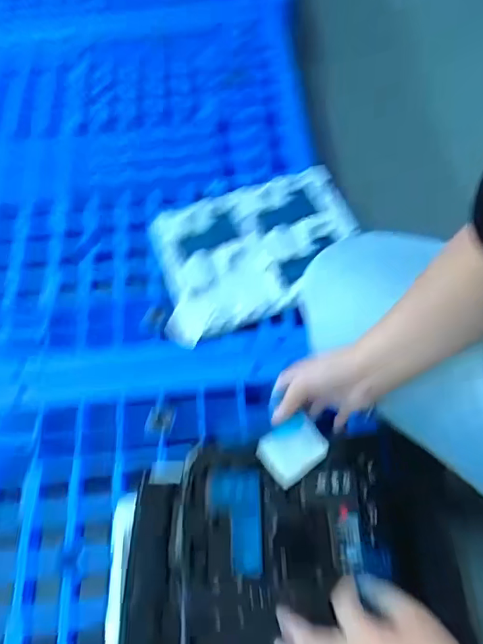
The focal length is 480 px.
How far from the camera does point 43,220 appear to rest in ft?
2.521

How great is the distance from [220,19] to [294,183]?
44.6cm

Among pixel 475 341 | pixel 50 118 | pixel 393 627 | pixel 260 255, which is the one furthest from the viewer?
pixel 50 118

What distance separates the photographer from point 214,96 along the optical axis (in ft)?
2.933

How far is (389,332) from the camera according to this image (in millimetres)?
447

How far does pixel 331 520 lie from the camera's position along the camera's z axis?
0.511 m

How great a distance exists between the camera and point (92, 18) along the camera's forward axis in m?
1.010

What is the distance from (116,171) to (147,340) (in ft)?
1.049

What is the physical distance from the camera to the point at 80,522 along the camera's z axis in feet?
1.853

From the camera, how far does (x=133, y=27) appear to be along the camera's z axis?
3.345 feet

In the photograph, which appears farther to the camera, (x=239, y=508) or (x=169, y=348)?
(x=169, y=348)

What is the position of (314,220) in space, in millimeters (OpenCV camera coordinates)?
(111, -153, 723)

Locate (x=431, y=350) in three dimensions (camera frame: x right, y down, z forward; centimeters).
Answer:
(17.2, 2.5, 43.8)

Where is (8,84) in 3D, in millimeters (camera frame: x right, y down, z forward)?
(-448, -458, 916)

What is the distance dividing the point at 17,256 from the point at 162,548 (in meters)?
0.486

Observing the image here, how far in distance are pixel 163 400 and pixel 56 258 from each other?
0.288 m

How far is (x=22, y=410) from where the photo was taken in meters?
0.632

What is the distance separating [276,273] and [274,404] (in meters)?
0.223

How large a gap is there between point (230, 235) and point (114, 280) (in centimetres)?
18.5

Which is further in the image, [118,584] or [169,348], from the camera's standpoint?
[169,348]

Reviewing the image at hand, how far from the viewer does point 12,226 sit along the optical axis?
0.774 metres

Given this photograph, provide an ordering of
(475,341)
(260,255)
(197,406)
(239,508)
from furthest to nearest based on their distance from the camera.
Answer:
(260,255) > (197,406) > (239,508) > (475,341)

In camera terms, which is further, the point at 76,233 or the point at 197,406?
the point at 76,233
